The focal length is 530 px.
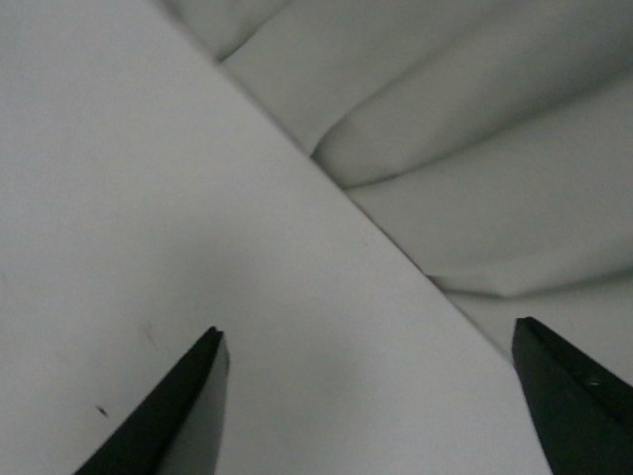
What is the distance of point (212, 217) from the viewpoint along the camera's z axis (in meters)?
0.337

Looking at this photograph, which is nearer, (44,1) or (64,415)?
(64,415)

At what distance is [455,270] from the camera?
1.322ft

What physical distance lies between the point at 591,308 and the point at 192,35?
0.327 meters

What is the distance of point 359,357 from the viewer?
37.7 cm

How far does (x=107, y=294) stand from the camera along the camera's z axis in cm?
27.3

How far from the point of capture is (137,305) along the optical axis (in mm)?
282

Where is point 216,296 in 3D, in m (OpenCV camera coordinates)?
(-0.060, 0.035, 0.318)

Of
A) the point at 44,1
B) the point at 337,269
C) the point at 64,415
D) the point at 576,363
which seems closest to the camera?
the point at 576,363

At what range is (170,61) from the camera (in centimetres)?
36.0

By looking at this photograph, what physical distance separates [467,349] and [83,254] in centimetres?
32.8

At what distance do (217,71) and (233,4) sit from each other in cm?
5.9

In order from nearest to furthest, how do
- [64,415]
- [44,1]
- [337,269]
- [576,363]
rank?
[576,363] < [64,415] < [44,1] < [337,269]

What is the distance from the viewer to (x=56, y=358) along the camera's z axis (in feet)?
0.806

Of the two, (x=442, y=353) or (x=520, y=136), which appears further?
(x=442, y=353)

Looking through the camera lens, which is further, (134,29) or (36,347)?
(134,29)

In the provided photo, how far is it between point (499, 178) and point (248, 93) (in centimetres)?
17.4

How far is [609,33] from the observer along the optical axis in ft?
0.805

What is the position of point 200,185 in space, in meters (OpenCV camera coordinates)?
(-0.075, -0.034, 0.339)

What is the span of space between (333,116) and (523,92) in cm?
11.4

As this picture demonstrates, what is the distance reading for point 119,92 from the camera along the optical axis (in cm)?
32.4

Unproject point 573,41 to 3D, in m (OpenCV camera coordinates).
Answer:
(0.124, -0.094, 0.253)

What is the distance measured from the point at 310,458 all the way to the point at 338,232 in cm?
16.4
